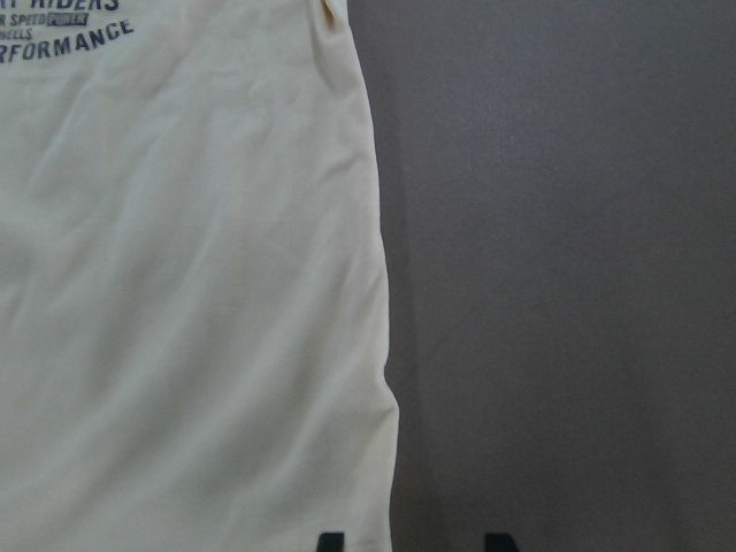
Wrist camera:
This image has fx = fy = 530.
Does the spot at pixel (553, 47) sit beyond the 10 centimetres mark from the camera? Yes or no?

Yes.

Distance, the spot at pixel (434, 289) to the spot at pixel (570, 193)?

6.9 centimetres.

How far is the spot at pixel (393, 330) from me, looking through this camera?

19.4 centimetres.

